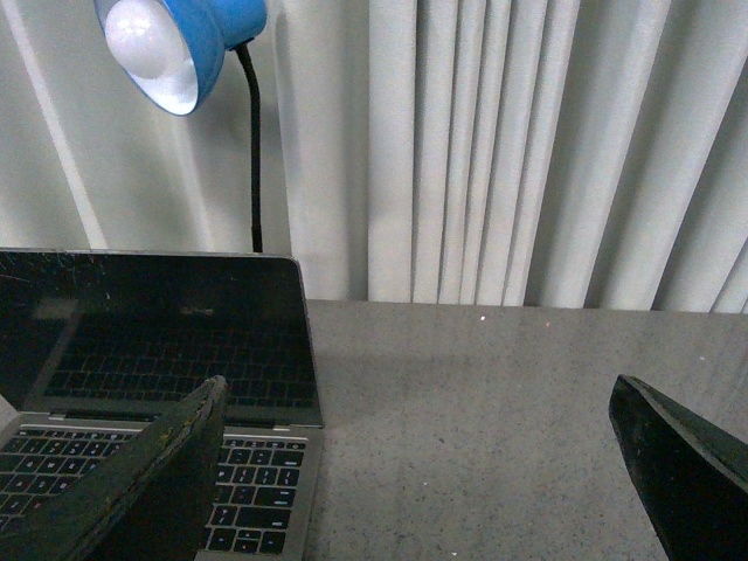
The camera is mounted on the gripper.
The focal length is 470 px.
Work out how far the gripper fingertips are from the blue lamp at column 170, row 43.
[A] 55.9 cm
[B] 36.3 cm
[C] 23.6 cm
B
